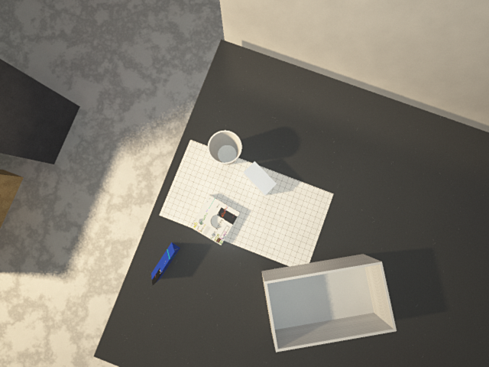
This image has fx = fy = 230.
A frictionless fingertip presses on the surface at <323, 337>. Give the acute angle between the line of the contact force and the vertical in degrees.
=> 88°
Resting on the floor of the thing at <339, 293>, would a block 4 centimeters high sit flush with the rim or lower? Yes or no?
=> Yes
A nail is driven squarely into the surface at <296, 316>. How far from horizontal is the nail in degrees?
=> 90°
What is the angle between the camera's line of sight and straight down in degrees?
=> 5°
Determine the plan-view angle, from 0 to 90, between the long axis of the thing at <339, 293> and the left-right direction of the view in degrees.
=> 9°
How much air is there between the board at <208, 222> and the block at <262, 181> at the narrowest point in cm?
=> 7 centimeters
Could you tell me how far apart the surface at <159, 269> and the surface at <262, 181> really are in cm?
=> 33 centimeters
